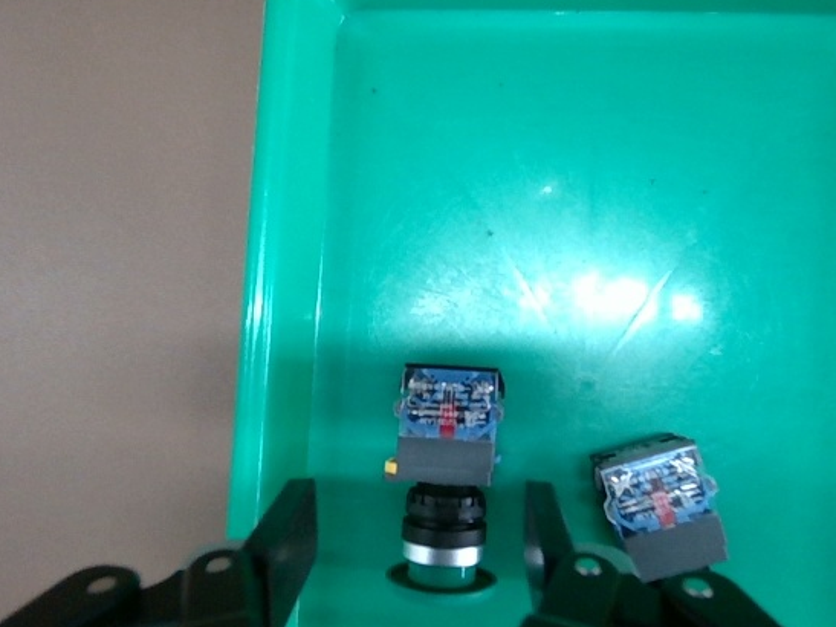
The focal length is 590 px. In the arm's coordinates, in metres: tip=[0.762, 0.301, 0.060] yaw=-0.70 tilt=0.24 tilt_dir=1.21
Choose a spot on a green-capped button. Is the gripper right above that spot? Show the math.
Green-capped button: pixel (445, 532)
Spot straight below the gripper: (436, 489)
Error right in the picture ≈ 0.003 m
Error up in the picture ≈ -0.013 m
Picture right, in the arm's axes = (cos(yaw), sin(yaw)) = (cos(-0.70), sin(-0.70)) = (0.765, -0.644)
Picture up, in the arm's axes = (-sin(yaw), cos(yaw)) = (0.644, 0.765)
Move = error right · picture right + error up · picture up = 0.003 · (0.765, -0.644) + (-0.013) · (0.644, 0.765) = (-0.006, -0.012) m
Target = tip + move = (0.762, 0.301) + (-0.006, -0.012) = (0.756, 0.289) m
Length of the move = √((-0.006)² + (-0.012)²) = 0.013 m
Lined up (within 0.02 m)? 0.013 < 0.02, so yes
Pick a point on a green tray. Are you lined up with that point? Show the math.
Green tray: pixel (581, 158)
Spot straight below the gripper: (436, 489)
Error right in the picture ≈ 0.054 m
Error up in the picture ≈ 0.120 m
Picture right, in the arm's axes = (cos(yaw), sin(yaw)) = (cos(-0.70), sin(-0.70)) = (0.765, -0.644)
Picture up, in the arm's axes = (-sin(yaw), cos(yaw)) = (0.644, 0.765)
Move = error right · picture right + error up · picture up = 0.054 · (0.765, -0.644) + 0.120 · (0.644, 0.765) = (0.119, 0.057) m
Target = tip + move = (0.762, 0.301) + (0.119, 0.057) = (0.881, 0.358) m
Length of the move = √(0.119² + 0.057²) = 0.132 m
Lined up (within 0.02 m)? 0.132 ≥ 0.02, so no
